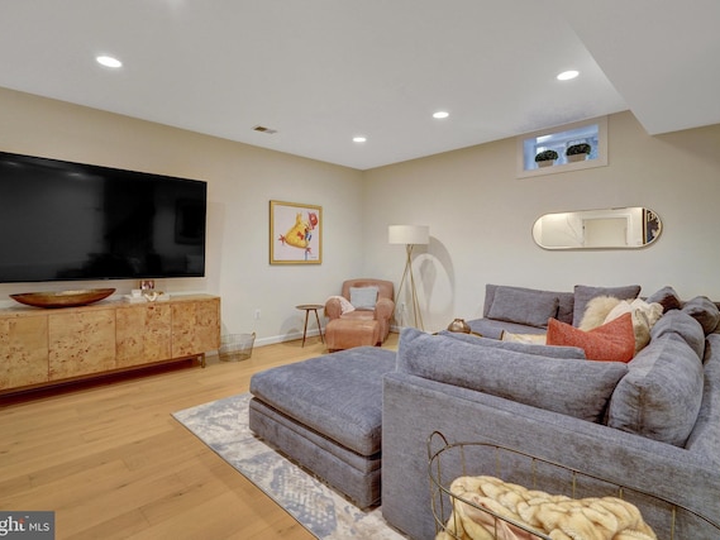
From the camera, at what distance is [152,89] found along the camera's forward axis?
309cm

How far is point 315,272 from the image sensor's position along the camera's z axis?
5.42 m

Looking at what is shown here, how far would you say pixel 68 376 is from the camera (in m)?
3.14

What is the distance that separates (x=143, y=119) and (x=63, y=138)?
70 cm

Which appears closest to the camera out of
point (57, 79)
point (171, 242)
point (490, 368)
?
point (490, 368)

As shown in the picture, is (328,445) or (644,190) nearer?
(328,445)

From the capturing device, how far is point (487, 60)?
8.22 feet

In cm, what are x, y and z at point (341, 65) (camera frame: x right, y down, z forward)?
(-13, -142, 263)

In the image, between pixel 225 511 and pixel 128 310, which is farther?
pixel 128 310

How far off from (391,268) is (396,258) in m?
0.18

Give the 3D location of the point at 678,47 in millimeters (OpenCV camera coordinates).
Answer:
(1700, -1186, 1960)

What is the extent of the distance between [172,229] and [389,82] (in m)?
2.57

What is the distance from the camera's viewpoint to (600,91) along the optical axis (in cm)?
300

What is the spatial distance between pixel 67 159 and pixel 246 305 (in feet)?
7.30

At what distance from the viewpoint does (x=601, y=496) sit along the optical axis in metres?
0.98

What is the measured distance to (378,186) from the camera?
582 centimetres

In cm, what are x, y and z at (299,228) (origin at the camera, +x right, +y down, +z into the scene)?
(-82, -57, 517)

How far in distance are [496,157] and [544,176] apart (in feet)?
2.05

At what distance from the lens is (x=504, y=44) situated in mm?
2323

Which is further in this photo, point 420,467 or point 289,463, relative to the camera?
point 289,463

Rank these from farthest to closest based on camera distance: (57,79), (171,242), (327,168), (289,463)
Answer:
(327,168) → (171,242) → (57,79) → (289,463)

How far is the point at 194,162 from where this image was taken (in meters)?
4.21

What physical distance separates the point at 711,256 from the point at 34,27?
17.0 feet
